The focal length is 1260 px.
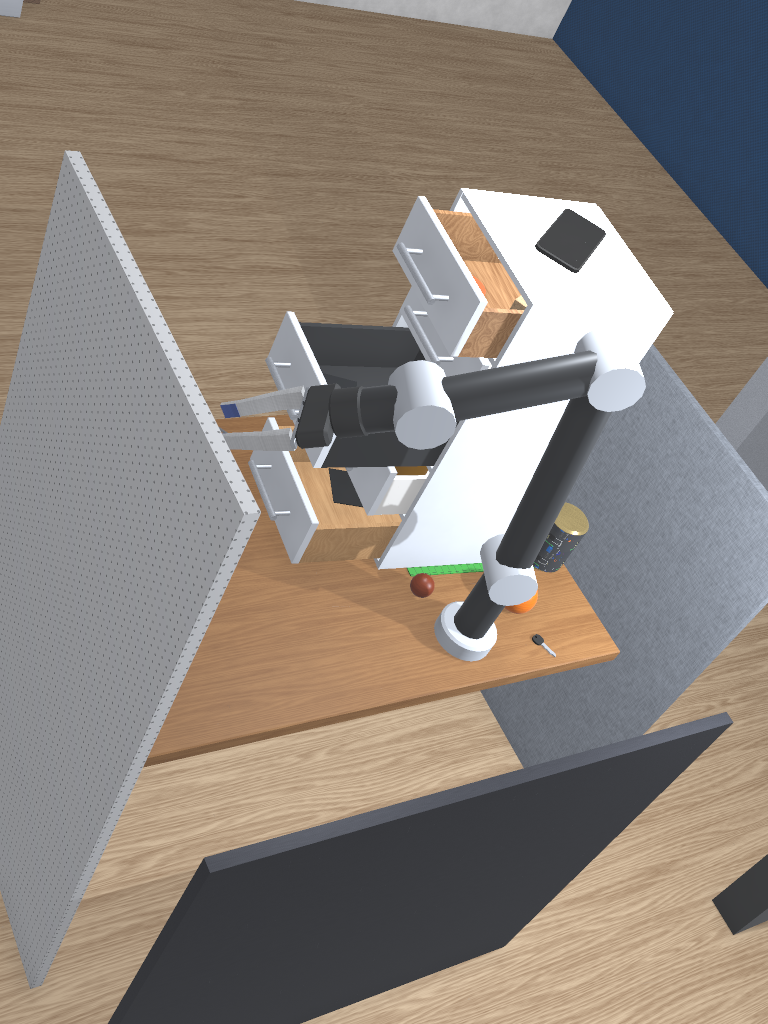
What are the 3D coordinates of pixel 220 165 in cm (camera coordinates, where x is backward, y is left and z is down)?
(-401.3, 52.1, -110.4)

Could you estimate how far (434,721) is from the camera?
2825mm

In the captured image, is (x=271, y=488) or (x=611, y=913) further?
(x=611, y=913)

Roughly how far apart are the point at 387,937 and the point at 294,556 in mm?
645

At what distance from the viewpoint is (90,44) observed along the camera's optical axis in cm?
420.7

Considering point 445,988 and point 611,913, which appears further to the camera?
point 611,913

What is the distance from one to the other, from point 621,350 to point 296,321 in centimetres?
50.5

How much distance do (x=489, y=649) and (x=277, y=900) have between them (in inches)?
21.23

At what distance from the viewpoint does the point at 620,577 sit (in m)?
2.515

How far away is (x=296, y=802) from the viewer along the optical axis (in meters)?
2.549

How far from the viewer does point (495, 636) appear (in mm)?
1994

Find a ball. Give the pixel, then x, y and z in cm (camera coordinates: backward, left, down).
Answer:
(422,585), at (-201.0, -6.1, 11.7)

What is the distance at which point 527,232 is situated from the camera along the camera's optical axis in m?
1.790

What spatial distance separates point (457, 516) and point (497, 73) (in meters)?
3.775

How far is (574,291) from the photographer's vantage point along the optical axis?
1729 mm

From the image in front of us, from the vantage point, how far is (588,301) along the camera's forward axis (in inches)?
67.94

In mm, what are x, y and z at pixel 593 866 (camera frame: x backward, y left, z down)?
(-2722, -453, 766)

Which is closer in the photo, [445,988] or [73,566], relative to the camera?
[73,566]
